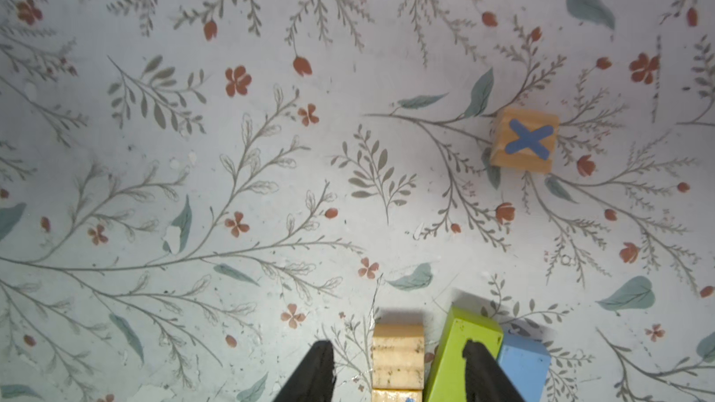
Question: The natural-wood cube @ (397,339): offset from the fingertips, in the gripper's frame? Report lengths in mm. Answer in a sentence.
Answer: In the gripper's frame, the offset from the fingertips to the natural-wood cube @ (397,339) is 1mm right, 60mm down and 54mm forward.

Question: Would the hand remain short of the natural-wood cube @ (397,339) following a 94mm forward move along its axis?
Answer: no

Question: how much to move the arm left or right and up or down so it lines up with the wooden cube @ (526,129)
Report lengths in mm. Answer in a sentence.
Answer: Slide 70mm right and 44mm up.

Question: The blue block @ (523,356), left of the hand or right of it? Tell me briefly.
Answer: Right, as far as I can tell.

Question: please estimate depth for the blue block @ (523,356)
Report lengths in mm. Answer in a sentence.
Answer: The camera is 168mm from the blue block @ (523,356).

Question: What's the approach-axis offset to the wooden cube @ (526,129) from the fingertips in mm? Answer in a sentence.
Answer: The wooden cube @ (526,129) is 94mm ahead.

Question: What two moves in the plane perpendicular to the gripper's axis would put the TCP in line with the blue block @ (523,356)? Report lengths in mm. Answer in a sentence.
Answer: Aligning the claw with the blue block @ (523,356) in gripper coordinates takes 72mm right and 66mm down.

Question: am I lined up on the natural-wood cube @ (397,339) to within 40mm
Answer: no

